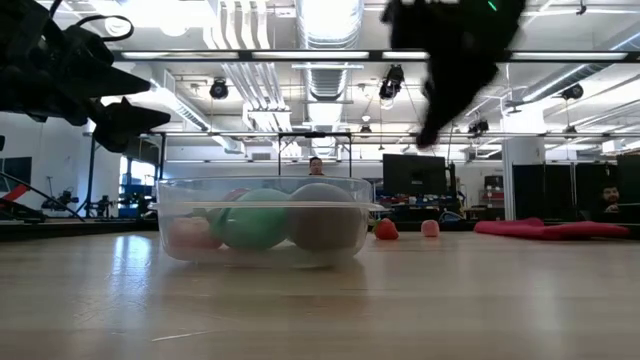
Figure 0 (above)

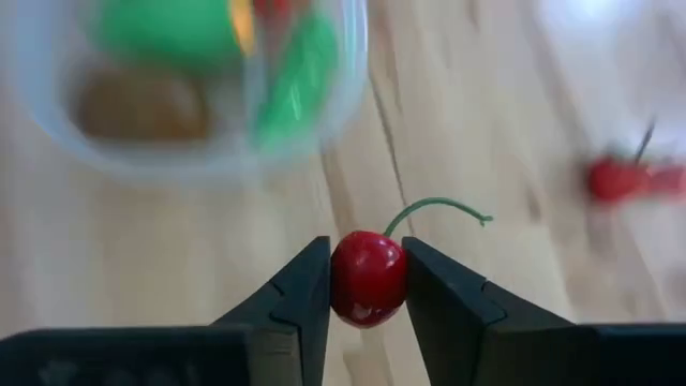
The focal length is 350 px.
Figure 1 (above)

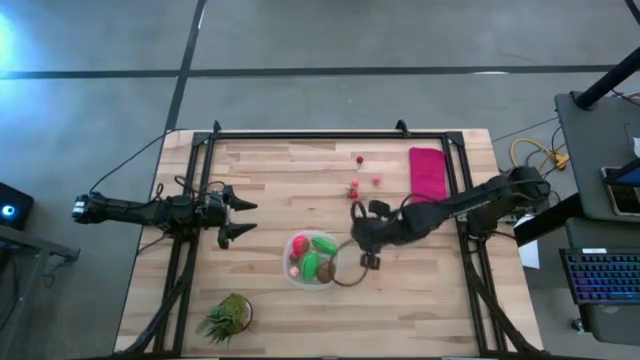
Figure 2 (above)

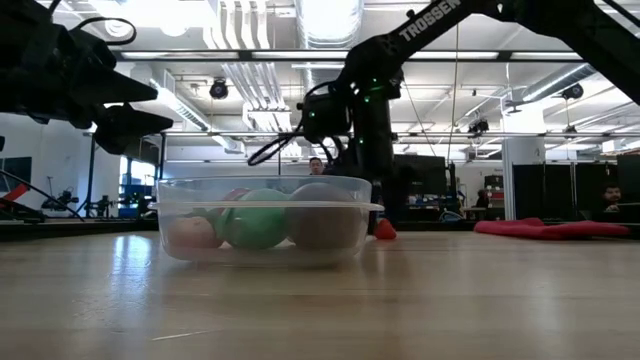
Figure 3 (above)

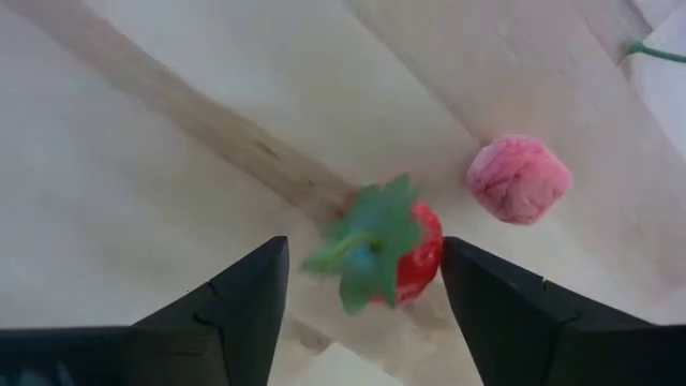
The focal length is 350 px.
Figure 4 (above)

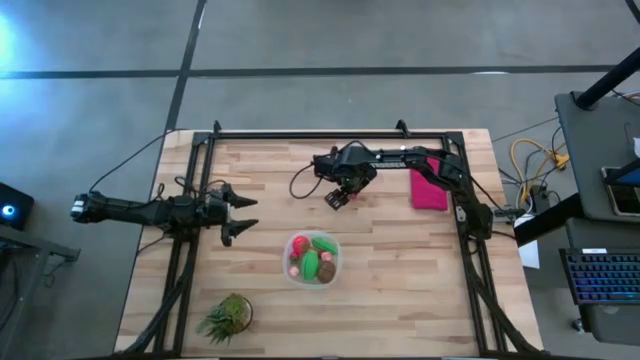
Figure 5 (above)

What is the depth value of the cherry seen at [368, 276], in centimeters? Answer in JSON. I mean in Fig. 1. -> {"value_cm": 8.9}
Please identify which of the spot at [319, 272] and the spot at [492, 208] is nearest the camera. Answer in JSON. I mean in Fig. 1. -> {"value": "spot at [319, 272]"}
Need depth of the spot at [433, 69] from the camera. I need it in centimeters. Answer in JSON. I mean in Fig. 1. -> {"value_cm": 23.4}
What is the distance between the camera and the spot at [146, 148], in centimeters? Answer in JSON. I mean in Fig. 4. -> {"value_cm": 10.3}
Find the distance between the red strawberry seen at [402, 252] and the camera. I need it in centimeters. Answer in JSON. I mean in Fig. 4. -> {"value_cm": 9.9}
